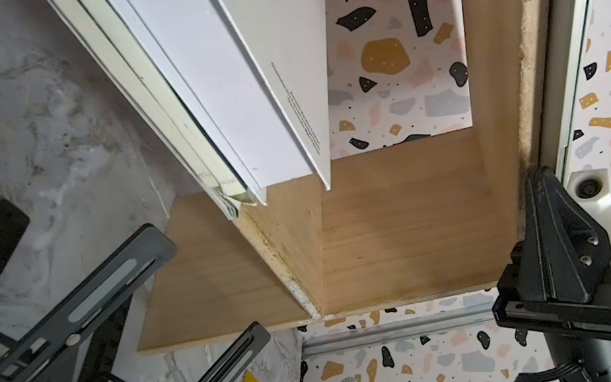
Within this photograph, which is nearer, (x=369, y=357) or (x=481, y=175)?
(x=481, y=175)

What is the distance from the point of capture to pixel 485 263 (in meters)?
0.422

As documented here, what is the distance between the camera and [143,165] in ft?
1.939

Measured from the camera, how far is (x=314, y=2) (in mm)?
350

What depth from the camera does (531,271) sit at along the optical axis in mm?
267

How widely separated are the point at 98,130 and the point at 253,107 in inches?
14.28

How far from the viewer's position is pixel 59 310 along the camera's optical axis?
0.921ft

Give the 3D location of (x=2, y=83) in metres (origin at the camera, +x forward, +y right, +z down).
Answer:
(0.439, -0.259, -0.090)

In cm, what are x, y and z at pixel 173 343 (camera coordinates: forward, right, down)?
(51.4, -13.4, 15.1)

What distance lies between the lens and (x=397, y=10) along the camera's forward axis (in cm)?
53.6

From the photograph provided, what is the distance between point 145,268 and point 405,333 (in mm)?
793

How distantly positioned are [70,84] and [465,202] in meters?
0.434

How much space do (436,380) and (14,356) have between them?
0.818 meters

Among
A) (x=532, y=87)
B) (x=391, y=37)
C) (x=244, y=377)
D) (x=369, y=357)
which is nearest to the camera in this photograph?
(x=532, y=87)

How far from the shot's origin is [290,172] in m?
0.268

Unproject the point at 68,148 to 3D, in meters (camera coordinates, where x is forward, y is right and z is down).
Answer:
(0.491, -0.230, -0.041)

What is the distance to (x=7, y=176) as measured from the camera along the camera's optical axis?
1.397 feet

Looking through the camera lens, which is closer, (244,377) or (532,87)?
(532,87)

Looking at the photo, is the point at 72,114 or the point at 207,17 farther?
the point at 72,114

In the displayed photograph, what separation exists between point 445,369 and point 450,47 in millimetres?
639

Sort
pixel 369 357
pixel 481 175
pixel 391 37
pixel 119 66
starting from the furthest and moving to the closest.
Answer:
pixel 369 357, pixel 391 37, pixel 481 175, pixel 119 66

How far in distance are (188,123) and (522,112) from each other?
0.191 m

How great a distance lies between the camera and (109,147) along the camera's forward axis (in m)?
0.542
